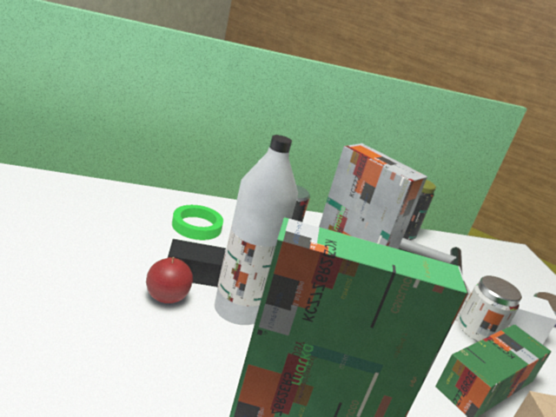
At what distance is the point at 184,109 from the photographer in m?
1.363

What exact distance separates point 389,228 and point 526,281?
458 mm

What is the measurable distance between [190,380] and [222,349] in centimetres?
7.9

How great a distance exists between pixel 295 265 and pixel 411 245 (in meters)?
0.696

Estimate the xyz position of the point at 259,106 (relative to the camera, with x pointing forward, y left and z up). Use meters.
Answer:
(1.383, 0.051, 0.279)

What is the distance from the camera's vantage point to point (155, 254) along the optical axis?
94.2 cm

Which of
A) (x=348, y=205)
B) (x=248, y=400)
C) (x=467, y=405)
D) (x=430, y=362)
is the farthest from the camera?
(x=348, y=205)

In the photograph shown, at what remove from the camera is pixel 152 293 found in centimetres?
80.4

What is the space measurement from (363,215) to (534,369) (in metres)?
0.393

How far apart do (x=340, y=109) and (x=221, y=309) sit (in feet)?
2.561

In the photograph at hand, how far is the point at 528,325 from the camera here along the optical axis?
96.4 cm

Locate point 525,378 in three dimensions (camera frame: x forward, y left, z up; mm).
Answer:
(825, -402, -276)

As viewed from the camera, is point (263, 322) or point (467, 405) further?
point (467, 405)

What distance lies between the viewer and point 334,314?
0.557 m

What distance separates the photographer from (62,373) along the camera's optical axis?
2.176 feet

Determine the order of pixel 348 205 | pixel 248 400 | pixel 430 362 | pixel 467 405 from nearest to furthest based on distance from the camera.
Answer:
pixel 430 362
pixel 248 400
pixel 467 405
pixel 348 205

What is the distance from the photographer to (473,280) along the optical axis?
114.1 centimetres

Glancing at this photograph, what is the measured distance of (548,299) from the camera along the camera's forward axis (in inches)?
42.17

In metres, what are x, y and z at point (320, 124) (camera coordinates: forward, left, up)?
(1.428, -0.119, 0.236)

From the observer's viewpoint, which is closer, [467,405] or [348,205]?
[467,405]

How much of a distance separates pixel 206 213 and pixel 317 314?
0.577 metres

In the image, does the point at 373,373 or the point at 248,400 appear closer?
the point at 373,373

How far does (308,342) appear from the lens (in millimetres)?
578
